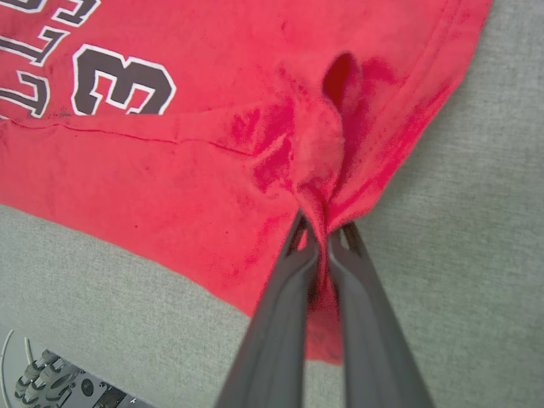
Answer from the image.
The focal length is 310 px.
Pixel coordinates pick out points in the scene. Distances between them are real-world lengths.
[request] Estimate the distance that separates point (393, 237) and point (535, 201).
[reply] 58 mm
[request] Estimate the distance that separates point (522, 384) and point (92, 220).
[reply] 237 mm
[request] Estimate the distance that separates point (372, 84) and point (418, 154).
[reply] 37 mm
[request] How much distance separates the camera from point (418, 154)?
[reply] 125 mm
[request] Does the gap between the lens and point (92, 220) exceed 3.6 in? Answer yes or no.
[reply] yes
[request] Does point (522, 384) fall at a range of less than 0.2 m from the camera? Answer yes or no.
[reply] yes
